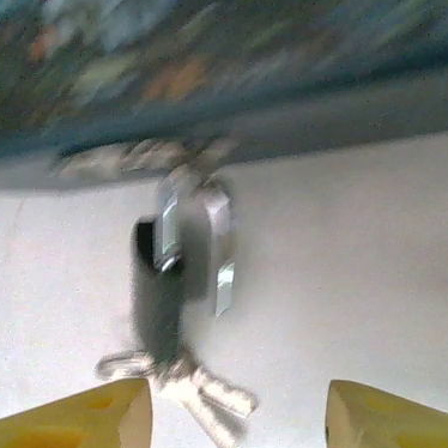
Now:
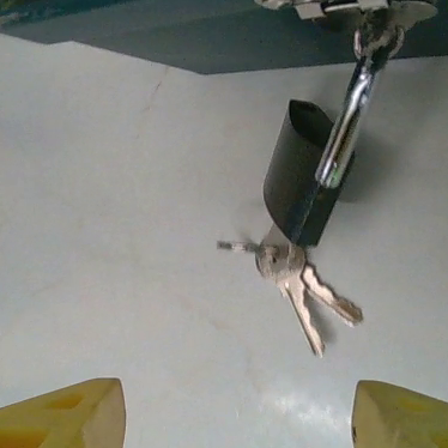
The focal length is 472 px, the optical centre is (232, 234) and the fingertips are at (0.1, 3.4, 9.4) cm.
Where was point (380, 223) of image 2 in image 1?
[256, 306]
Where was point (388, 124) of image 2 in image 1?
[239, 222]
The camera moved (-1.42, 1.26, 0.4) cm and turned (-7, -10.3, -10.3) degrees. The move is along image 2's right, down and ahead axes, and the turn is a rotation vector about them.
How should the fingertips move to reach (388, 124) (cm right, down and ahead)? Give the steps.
Match in image 1: (239, 222)
Lens distortion: small
Without the rotation = (239, 222) rotated by (7, 10.3, 10.3) degrees = (333, 172)
Disparity in x = 333 - 388 = -55 px
Pixels from centre = 333 - 232 = 101 px
Depth = (focal length × move right - pixels from centre × move ahead) / disparity = (472 × (-1.42) - 101 × 0.4) / (-55) = (-670.24 - 40.4) / (-55) = -710.64 / (-55) = 12.9 cm
Right of the camera = (x - centre x) × depth / focal length = (388 - 232) × 12.9 / 472 = 4.3 cm
Down from the camera = (y - centre y) × depth / focal length = (124 - 234) × 12.9 / 472 = -3.0 cm
Offset = (right, down, depth) - fingertips = (4.3, -3.0, 12.9) - (0.1, 3.4, 9.4) = (4.2, -6.4, 3.5) cm
Between the fingers? no
